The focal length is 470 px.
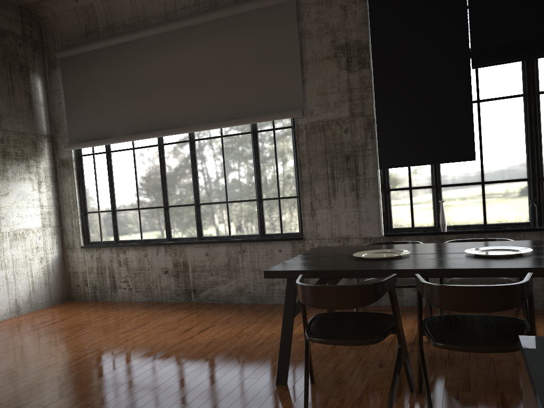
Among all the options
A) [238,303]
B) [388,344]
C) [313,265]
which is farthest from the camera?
[238,303]

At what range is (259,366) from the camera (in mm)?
4564

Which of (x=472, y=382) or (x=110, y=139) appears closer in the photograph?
(x=472, y=382)

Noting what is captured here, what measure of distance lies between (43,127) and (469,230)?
286 inches

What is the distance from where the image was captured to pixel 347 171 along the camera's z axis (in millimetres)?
6587

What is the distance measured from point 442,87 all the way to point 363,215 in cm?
195

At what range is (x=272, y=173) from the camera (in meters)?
7.13

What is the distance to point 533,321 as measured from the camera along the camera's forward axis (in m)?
3.16

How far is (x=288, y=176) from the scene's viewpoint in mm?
7033

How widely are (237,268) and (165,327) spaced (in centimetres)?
155

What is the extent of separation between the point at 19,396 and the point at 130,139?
4.57 meters

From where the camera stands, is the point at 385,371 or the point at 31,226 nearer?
the point at 385,371

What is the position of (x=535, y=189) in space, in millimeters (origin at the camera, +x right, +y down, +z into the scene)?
(3237, -366, 5778)

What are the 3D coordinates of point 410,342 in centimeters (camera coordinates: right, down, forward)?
(145, 129, 492)

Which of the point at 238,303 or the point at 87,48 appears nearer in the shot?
the point at 238,303

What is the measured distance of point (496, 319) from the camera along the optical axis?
348 cm

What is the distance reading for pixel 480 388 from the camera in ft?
12.2

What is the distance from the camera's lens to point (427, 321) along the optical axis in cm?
357

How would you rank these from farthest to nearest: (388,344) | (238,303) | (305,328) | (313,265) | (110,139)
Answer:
(110,139) > (238,303) > (388,344) > (313,265) > (305,328)

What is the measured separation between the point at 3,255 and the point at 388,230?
6.04 m

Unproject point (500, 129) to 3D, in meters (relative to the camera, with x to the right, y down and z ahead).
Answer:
(2.87, -1.13, 5.90)

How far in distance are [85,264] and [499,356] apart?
6.93m

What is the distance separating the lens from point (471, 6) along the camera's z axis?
585 centimetres
